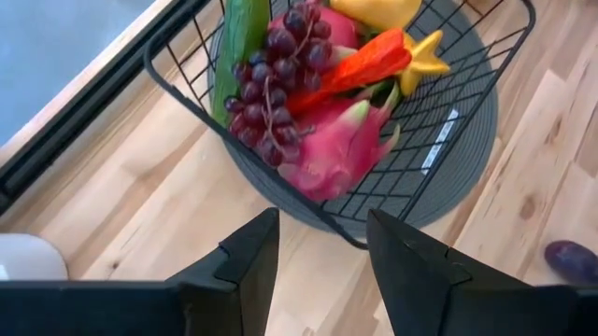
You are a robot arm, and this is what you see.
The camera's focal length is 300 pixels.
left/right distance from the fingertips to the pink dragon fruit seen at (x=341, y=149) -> right: 2.4 centimetres
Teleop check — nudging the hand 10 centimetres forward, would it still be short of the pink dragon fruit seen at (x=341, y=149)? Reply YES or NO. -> YES
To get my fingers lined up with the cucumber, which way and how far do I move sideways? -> left: 5.0 centimetres
